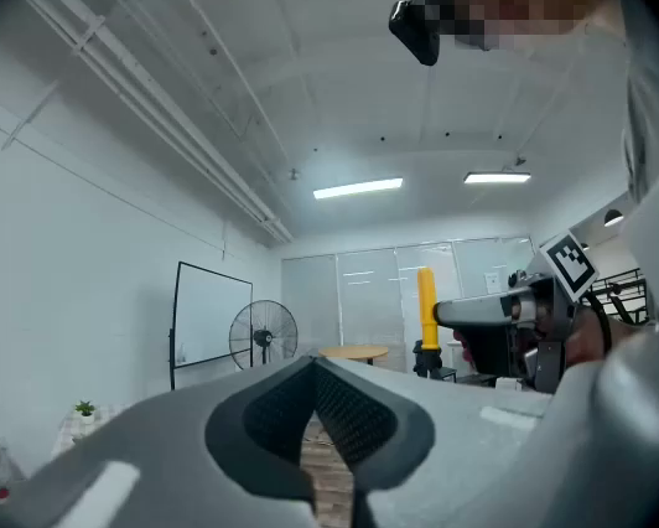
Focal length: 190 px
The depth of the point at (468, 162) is 9 feet.
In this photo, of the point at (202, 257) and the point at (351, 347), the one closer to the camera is the point at (202, 257).
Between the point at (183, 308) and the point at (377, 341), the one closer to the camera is the point at (183, 308).
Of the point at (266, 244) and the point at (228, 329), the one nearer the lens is the point at (228, 329).
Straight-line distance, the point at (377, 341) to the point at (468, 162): 12 feet.
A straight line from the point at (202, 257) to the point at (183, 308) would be 3 feet long.
